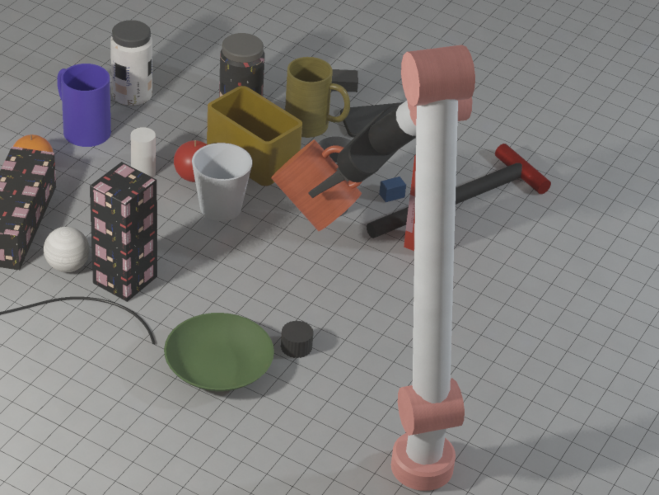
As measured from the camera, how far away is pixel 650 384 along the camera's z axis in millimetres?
2510

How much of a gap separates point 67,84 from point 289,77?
0.353 m

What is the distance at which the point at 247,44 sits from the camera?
287.6 cm

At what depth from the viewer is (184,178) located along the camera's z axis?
276.9cm

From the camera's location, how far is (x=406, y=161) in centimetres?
286.1

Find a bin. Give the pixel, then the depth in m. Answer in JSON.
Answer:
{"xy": [254, 130], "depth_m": 2.874}

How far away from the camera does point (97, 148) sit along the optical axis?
2.835 metres

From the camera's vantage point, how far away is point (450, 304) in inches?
86.63

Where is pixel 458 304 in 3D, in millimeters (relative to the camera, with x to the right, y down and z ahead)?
(190, 83, 2613)

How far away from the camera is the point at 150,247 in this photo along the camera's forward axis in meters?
2.561

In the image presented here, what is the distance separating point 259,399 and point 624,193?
0.751 metres

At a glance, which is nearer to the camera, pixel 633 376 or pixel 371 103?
pixel 633 376

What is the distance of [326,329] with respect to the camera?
8.380 ft

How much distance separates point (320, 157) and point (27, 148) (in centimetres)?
46.7

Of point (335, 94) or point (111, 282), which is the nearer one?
point (111, 282)

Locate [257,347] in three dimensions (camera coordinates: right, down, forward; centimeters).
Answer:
(-10.1, 14.1, 249.8)

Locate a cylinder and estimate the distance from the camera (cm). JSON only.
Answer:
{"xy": [143, 150], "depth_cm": 274.4}

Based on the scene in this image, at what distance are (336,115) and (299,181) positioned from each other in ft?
1.275
